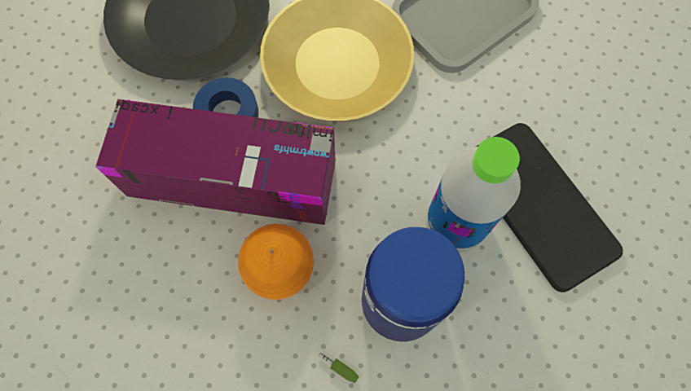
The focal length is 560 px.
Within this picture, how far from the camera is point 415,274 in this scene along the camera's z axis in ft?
1.271

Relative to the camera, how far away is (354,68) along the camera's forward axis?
0.585 metres

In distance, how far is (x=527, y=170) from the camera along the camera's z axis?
1.776 ft

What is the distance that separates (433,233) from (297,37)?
0.297 m

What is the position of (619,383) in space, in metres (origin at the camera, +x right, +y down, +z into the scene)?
(0.235, 0.161, 0.483)

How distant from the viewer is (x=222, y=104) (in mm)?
575

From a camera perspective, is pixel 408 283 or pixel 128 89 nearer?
pixel 408 283

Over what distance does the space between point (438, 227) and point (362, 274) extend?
0.083 m

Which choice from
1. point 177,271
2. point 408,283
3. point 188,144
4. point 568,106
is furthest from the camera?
point 568,106

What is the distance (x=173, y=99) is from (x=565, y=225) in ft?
1.322

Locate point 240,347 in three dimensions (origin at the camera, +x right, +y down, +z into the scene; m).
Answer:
(-0.092, 0.133, 0.493)

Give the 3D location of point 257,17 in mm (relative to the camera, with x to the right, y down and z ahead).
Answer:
(-93, -187, 594)

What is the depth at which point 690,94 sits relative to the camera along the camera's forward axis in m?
0.579

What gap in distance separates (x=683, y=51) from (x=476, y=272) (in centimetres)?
33.6

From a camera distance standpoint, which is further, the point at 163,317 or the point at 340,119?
the point at 340,119

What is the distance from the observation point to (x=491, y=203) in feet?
1.354

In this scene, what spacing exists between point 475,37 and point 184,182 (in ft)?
1.114

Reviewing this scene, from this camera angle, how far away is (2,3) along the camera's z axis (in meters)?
0.618

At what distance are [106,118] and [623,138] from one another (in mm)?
519

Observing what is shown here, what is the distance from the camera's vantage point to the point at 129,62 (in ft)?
1.873

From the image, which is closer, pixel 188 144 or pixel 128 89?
pixel 188 144

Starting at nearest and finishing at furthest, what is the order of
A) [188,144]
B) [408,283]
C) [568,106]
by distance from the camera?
[408,283] < [188,144] < [568,106]

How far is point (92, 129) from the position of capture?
0.565m
